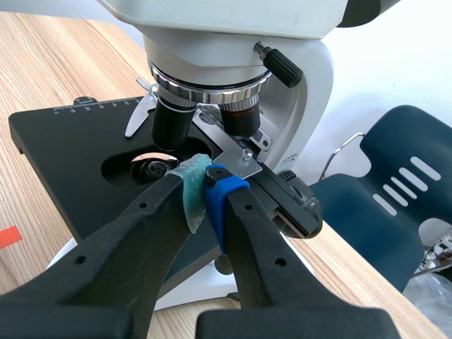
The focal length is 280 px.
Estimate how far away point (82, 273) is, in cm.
6.1
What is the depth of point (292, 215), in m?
0.19
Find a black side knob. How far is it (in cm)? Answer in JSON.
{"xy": [277, 63], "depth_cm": 11.3}
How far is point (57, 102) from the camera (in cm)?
45.1
